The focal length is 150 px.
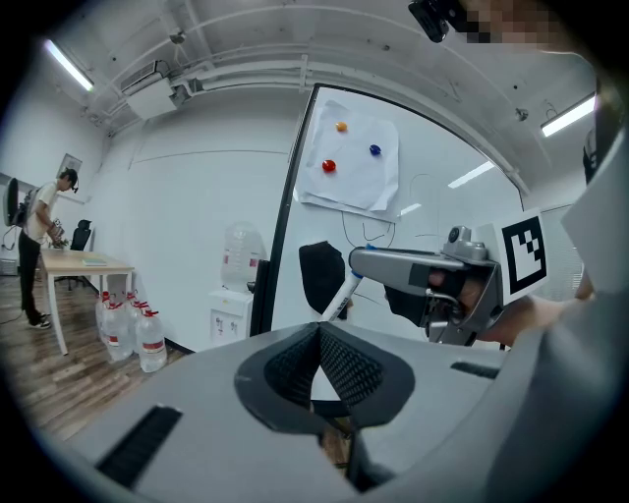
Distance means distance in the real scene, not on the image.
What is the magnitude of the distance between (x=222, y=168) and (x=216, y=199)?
0.353m

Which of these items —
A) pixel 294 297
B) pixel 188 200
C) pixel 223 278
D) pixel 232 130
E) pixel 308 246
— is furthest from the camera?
pixel 232 130

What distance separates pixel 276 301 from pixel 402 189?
0.374 m

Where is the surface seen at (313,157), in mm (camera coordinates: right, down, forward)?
(-6, -206, 297)

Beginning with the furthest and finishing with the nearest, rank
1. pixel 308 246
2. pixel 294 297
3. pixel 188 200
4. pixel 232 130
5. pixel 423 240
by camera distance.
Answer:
pixel 232 130
pixel 188 200
pixel 423 240
pixel 294 297
pixel 308 246

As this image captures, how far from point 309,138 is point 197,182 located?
1.543 m

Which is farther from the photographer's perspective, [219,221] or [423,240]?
[219,221]

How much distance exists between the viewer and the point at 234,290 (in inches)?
38.39

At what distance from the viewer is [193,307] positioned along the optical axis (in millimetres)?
1041

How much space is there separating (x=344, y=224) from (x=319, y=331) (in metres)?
0.229

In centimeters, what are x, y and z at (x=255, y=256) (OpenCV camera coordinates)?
(-43.9, 4.8, 103.0)

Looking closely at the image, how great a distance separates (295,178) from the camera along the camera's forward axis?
29.2 cm

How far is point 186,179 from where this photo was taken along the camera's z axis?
1192mm

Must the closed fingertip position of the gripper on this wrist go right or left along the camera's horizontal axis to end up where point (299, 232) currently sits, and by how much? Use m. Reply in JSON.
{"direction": "left", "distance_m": 0.040}

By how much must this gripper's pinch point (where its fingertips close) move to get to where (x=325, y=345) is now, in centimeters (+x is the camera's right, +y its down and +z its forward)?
(-0.1, 1.3, -1.6)

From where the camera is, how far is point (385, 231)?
297 mm

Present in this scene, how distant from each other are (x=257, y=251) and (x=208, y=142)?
1470 mm

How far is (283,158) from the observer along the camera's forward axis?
1.260 metres

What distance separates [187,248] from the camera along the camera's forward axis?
1.108 meters

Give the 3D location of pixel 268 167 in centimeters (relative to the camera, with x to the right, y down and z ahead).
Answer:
(-43.5, -77.1, 124.0)

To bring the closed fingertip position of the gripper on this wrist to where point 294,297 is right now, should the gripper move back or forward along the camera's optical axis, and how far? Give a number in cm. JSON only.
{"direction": "forward", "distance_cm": 16.6}

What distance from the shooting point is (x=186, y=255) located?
3.607ft

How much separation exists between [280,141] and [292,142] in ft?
0.400

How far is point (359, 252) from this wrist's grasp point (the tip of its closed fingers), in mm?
68

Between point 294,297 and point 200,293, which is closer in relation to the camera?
point 294,297

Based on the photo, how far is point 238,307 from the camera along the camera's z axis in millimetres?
867

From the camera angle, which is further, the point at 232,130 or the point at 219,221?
the point at 232,130
